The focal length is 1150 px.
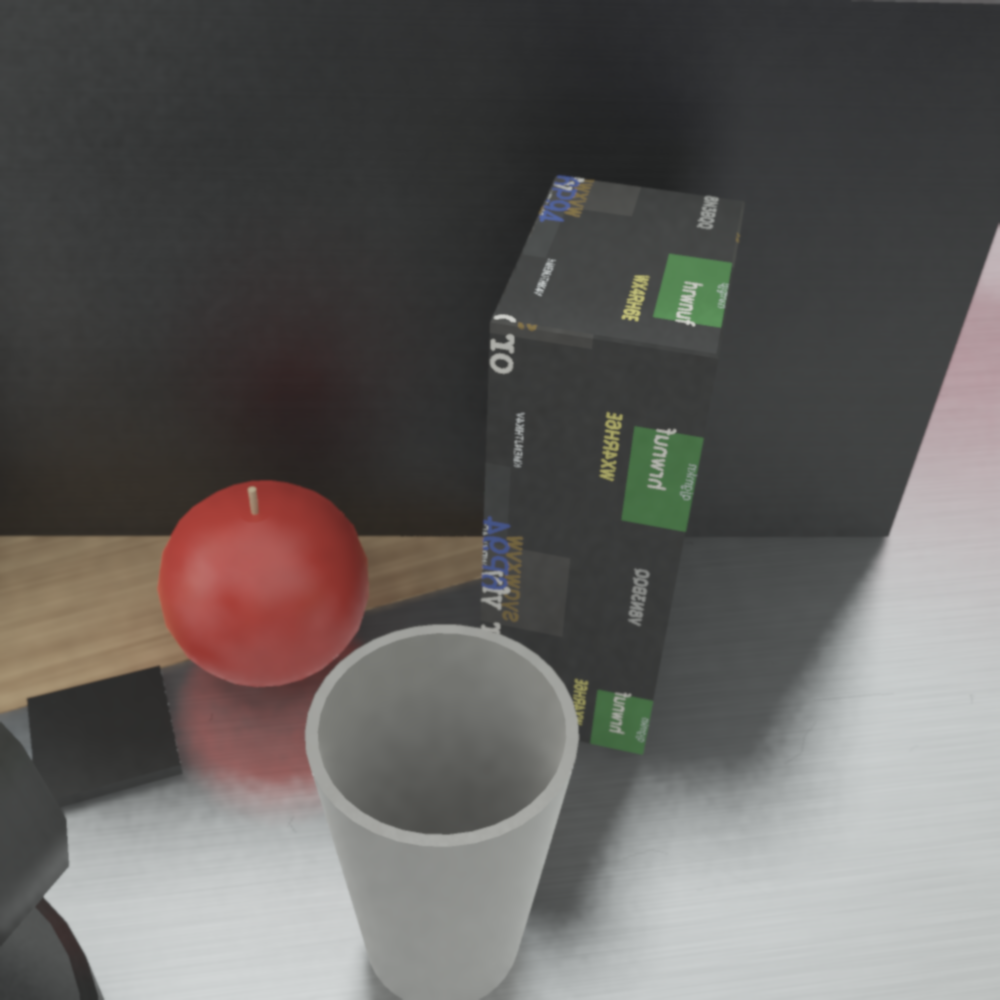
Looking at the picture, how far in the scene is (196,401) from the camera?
0.43 meters

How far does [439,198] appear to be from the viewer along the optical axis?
15.01 inches

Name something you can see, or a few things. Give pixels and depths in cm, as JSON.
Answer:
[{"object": "box", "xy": [601, 435], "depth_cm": 31.7}, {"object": "cup", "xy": [442, 771], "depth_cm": 34.0}]

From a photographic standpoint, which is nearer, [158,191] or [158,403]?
[158,191]

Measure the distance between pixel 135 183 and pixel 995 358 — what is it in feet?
1.44

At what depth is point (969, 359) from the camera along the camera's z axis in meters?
0.60

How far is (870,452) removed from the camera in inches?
18.14

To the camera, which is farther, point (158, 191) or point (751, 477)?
point (751, 477)

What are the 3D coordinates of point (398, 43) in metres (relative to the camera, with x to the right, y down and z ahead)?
(-0.031, -0.138, 0.347)

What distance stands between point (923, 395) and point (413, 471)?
20.0cm

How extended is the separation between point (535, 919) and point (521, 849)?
0.09 metres

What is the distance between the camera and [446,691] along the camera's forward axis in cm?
32.0

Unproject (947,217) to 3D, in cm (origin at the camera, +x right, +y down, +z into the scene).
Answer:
(15.2, -9.6, 39.2)

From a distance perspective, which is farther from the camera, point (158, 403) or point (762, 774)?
point (158, 403)

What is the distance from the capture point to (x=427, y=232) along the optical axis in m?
0.39

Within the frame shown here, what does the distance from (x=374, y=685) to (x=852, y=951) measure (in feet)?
0.57

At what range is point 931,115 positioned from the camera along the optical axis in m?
0.37

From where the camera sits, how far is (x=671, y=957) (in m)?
0.35
